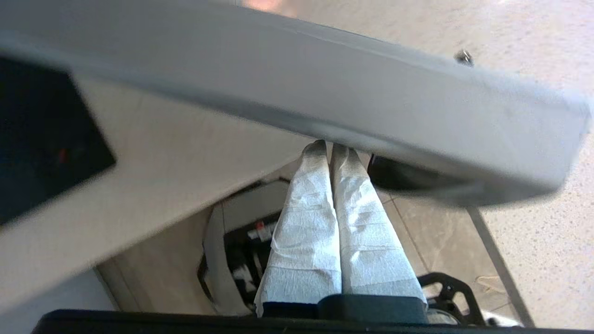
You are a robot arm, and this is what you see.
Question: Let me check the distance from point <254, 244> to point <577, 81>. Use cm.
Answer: 88.7

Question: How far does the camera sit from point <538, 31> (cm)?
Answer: 35.2

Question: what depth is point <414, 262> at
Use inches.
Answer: 46.3

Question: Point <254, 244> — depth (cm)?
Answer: 100.8

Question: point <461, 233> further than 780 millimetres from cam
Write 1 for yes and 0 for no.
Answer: 1

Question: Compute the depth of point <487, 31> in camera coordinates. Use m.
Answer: 0.353

